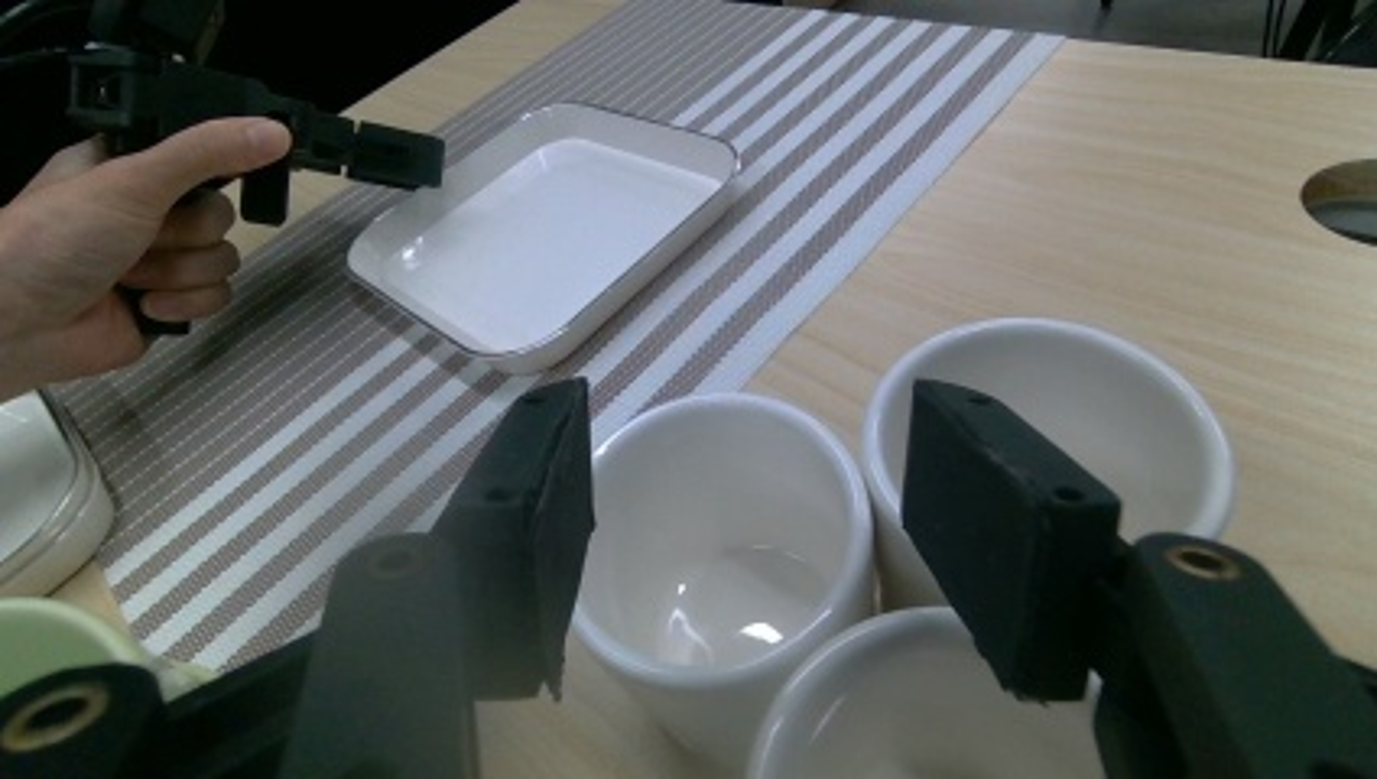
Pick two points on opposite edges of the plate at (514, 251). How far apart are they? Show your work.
Actual size ≈ 14.7 cm
Edge pixels: (430, 325), (655, 120)
Apparent size = √((655 − 430)² + (325 − 120)²) = 304 px
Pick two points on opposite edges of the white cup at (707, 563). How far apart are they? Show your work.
Actual size ≈ 6.1 cm
Edge pixels: (615, 676), (821, 425)
Apparent size = √((821 − 615)² + (676 − 425)²) = 325 px
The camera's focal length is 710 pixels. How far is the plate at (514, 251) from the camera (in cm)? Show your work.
Depth = focal length × actual size / apparent size = 710 × 14.7 / 304 = 34.3 cm
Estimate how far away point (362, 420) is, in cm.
28.0
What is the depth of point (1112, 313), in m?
0.231
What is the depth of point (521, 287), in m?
0.312
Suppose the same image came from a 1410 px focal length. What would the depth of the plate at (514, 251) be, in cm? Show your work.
Depth = focal length × actual size / apparent size = 1410 × 14.7 / 304 = 68.2 cm
